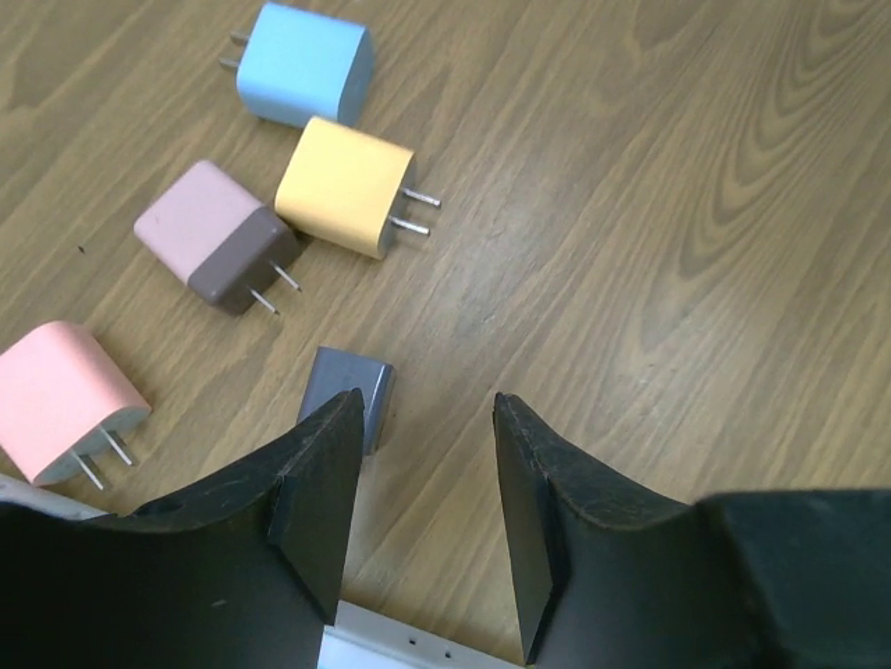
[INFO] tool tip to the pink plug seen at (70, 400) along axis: 0.8 in
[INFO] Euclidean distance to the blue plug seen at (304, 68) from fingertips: 5.7 in
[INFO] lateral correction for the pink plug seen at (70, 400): 4.9 in to the left
